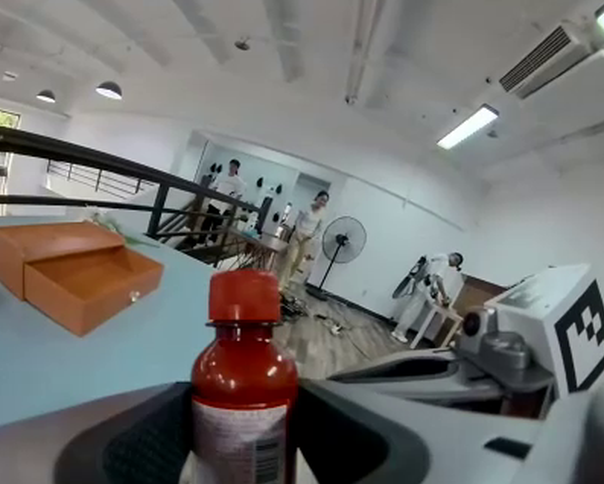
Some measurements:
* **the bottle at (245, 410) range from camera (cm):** 6
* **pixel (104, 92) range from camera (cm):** 286
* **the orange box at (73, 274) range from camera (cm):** 29
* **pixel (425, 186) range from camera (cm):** 417
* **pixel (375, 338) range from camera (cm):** 315
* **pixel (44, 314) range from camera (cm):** 18
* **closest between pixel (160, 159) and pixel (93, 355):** pixel (93, 355)
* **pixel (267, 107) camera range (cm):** 415
